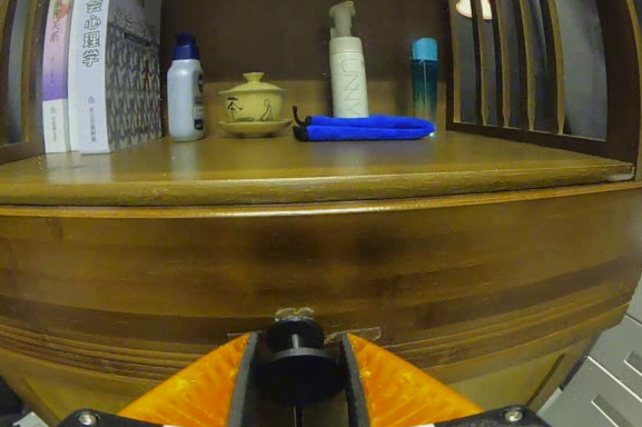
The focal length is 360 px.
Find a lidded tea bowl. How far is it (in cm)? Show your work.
Location: (253, 105)
Edges: (221, 105), (284, 105)
Span in pixels = 284 − 221 = 63 px
Real span ≈ 7.0 cm
Distance = focal length × real span ÷ span in pixels = 360 × 7.0 ÷ 63 = 40.0 cm
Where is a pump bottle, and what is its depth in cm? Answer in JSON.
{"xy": [346, 65], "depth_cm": 42.2}
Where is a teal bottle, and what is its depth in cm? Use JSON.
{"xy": [423, 76], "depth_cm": 42.3}
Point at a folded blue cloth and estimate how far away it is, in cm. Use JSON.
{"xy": [365, 122], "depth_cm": 36.3}
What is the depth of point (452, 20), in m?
0.469
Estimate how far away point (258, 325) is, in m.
0.169
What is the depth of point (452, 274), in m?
0.175
